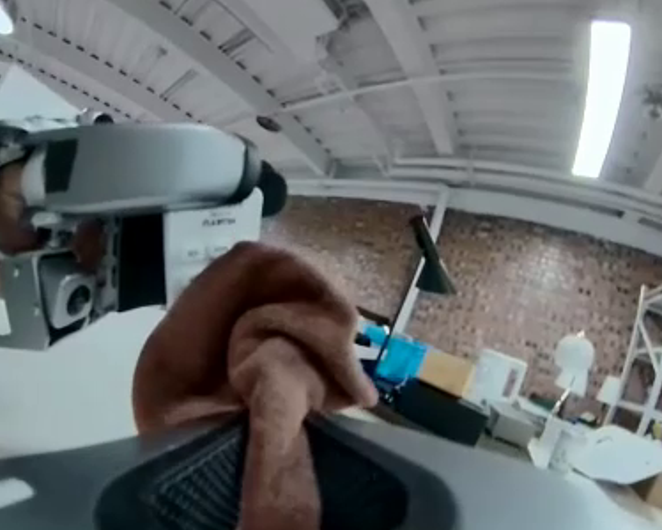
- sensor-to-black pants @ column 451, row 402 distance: no black pants visible
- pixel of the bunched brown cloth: column 254, row 319
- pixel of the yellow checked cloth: not in frame
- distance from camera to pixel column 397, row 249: 3.16 meters
